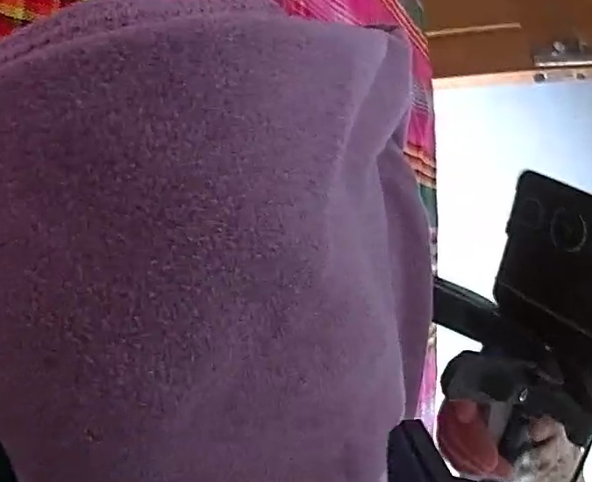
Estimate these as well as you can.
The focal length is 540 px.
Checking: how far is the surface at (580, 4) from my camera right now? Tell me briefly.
The camera is 1.10 meters from the surface at (580, 4).
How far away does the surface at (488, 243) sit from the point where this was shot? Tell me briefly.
Looks like 1.40 meters.
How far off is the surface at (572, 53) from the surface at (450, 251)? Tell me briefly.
Around 0.63 meters.
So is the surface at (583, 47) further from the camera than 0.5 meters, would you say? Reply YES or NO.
YES
